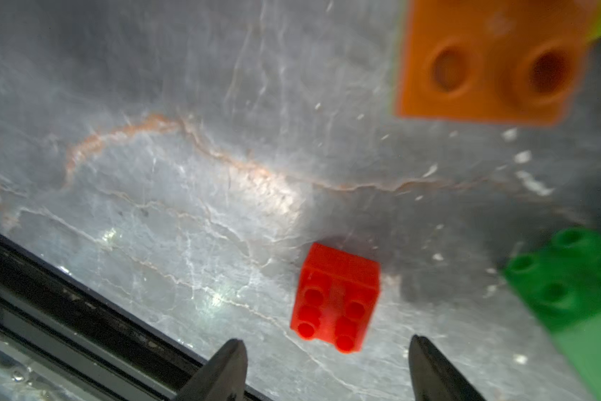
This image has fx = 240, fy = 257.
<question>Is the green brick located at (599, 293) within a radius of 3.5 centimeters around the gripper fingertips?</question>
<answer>nope</answer>
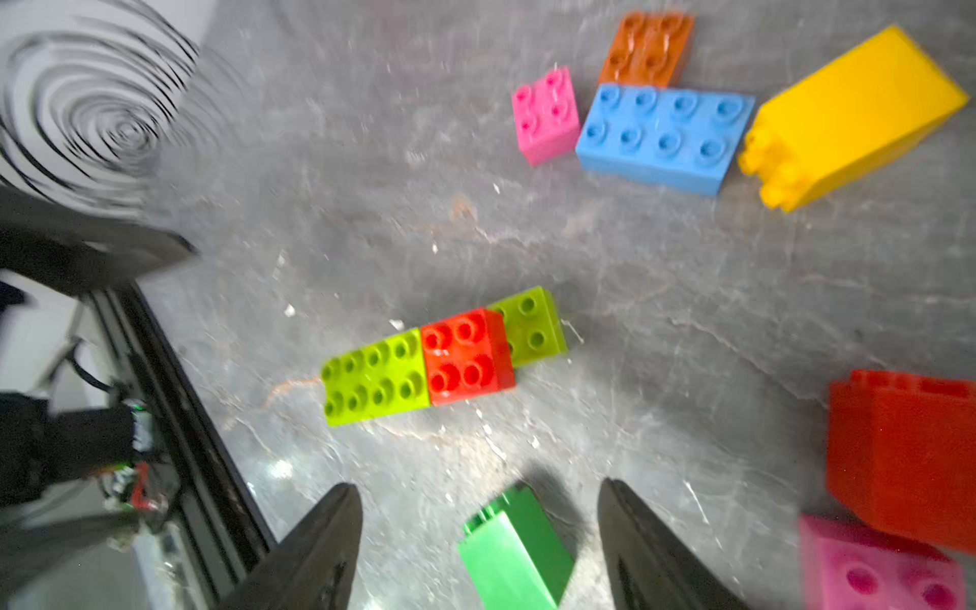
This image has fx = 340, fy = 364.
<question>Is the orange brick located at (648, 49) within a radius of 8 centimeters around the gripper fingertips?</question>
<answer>nope</answer>
